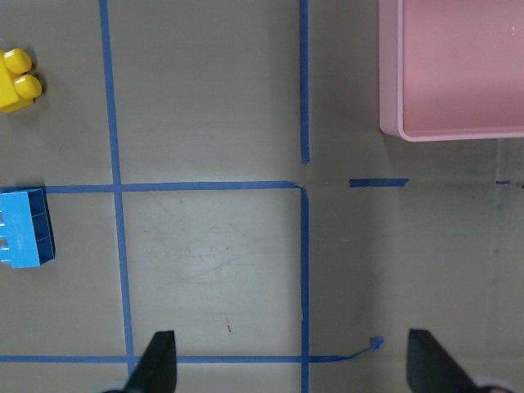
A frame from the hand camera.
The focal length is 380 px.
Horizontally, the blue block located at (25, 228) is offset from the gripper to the left.
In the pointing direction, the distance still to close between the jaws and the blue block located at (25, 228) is 0.301 m.
